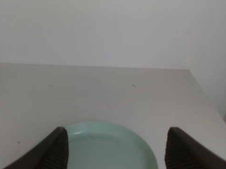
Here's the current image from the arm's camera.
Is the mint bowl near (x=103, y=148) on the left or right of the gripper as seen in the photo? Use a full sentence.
Aligning the TCP with the mint bowl near (x=103, y=148) requires a shift to the left.
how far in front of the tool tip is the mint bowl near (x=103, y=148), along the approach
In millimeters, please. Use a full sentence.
The forward offset of the mint bowl near (x=103, y=148) from the gripper's fingertips along the approach axis is 184 millimeters.
